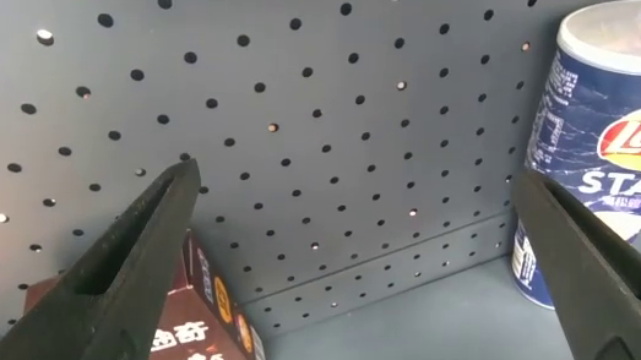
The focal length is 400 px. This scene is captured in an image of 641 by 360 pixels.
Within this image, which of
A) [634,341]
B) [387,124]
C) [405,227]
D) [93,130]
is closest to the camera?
[634,341]

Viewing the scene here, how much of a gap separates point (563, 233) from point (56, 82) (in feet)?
0.652

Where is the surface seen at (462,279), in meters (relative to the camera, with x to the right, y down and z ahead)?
(0.121, 0.085, 0.336)

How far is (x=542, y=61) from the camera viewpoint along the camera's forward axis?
0.776 ft

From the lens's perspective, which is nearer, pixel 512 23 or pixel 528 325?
pixel 512 23

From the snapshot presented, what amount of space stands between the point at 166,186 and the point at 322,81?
119 millimetres

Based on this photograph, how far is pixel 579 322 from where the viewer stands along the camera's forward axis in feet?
0.303

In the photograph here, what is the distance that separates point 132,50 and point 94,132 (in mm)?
46

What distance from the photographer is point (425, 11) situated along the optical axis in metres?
0.200

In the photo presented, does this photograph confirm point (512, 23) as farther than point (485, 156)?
No

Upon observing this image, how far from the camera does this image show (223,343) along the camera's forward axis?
234 mm

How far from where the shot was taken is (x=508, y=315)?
12.08 inches

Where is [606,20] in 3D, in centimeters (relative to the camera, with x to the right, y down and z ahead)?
(14.6, -8.2, 20.5)

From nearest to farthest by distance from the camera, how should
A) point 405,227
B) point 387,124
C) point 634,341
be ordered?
1. point 634,341
2. point 387,124
3. point 405,227

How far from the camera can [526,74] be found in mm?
239

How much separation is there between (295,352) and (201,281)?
0.135 metres

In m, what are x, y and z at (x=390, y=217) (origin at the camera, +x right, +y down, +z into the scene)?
(0.049, 0.026, 0.281)

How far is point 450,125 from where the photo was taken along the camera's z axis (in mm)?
247

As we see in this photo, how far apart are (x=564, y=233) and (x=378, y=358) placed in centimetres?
23.6

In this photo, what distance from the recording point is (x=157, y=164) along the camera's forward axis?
21.1 centimetres

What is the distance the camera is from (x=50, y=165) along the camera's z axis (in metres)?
0.196

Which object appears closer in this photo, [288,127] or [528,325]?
[288,127]

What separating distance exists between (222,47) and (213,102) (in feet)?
0.091
